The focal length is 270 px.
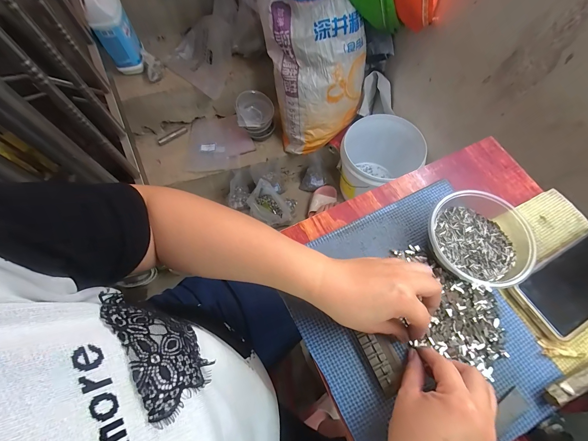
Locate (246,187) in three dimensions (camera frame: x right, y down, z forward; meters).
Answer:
(-0.200, -0.136, 1.120)

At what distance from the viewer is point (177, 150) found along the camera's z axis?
106.9 cm

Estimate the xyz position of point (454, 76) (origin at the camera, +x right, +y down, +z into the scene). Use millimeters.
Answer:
(427, -382, 711)

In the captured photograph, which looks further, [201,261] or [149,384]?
[201,261]

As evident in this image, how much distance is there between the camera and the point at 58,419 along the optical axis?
0.144 meters

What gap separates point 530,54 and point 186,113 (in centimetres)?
103.3

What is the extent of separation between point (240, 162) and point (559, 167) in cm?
87.3

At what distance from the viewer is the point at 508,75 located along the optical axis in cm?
56.7

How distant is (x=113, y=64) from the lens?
95.2cm

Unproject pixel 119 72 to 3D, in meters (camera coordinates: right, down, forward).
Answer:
(-0.637, -0.540, 0.978)

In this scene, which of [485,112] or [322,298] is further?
[485,112]

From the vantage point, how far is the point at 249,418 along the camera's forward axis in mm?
319

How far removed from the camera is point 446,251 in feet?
1.040

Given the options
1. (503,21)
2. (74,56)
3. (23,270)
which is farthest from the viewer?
(74,56)

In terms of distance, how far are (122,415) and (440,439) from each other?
0.737 ft

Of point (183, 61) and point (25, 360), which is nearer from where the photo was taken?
point (25, 360)

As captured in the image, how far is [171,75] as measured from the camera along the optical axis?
97.1cm

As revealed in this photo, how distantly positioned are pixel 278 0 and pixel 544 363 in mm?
906

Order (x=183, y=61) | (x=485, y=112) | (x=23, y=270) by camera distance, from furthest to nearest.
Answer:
(x=183, y=61)
(x=485, y=112)
(x=23, y=270)

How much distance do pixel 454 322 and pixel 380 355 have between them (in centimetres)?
9.1

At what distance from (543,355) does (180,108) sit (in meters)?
1.171

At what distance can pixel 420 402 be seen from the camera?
9.00 inches

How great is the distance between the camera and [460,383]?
22.5cm
